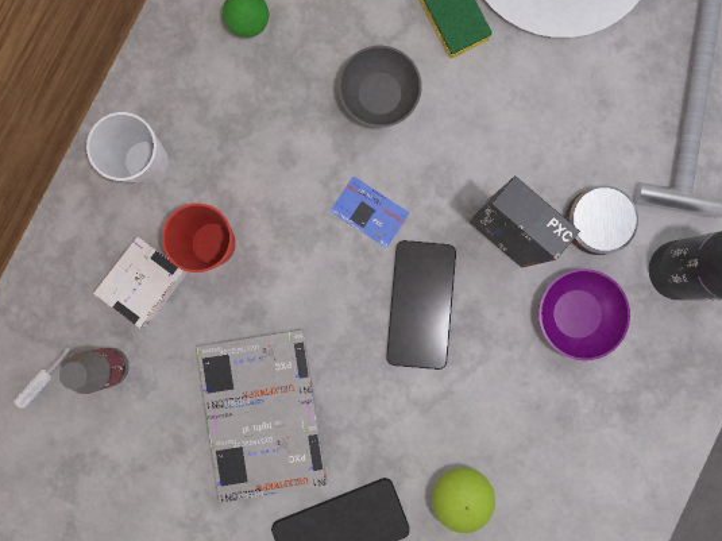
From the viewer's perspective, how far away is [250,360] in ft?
3.135

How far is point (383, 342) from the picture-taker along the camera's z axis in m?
0.973

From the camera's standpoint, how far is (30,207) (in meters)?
1.522

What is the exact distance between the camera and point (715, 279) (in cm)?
78.8

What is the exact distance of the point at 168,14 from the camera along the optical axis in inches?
39.15

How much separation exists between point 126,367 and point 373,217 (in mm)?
356

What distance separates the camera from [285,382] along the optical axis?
3.129 ft

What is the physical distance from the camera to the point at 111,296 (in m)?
0.953

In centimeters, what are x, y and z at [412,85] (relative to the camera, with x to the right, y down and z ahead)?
(6.4, -23.1, 96.7)

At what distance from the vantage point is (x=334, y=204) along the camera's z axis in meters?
0.981

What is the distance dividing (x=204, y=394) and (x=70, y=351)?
174 mm

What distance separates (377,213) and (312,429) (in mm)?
279

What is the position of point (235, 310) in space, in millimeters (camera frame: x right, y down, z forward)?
(-157, 51, 978)
